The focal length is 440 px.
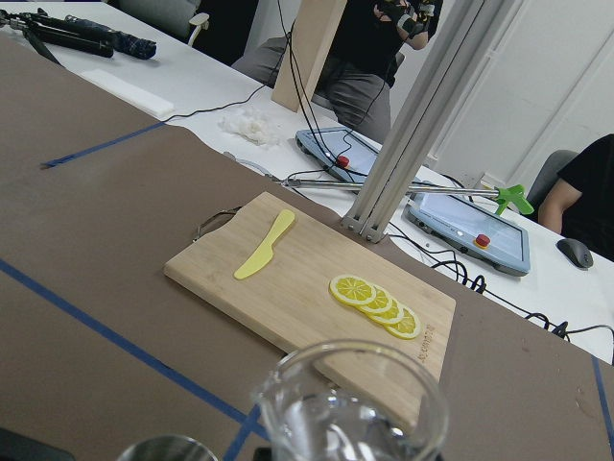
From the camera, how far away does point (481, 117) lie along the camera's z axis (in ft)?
7.780

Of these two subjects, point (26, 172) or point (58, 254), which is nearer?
point (58, 254)

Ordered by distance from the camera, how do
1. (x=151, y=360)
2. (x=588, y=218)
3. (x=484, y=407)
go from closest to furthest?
1. (x=151, y=360)
2. (x=484, y=407)
3. (x=588, y=218)

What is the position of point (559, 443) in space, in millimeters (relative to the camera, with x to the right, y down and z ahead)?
(294, 250, 515)

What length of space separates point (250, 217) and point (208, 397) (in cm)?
27.2

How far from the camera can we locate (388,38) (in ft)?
5.064

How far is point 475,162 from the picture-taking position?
248.9cm

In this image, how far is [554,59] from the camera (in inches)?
83.98

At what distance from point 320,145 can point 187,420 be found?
84.3 centimetres

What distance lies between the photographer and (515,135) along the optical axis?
234.9cm

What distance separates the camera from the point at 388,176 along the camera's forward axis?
64.3cm

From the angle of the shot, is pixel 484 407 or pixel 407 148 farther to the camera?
pixel 407 148

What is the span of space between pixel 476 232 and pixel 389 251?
440mm

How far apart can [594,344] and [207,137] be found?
36.57 inches

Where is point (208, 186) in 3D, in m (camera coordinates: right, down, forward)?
(-0.152, -0.064, 0.678)

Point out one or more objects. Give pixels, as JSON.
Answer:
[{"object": "cup", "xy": [351, 403]}]

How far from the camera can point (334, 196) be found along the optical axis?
0.987 meters

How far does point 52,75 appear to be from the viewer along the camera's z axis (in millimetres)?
783
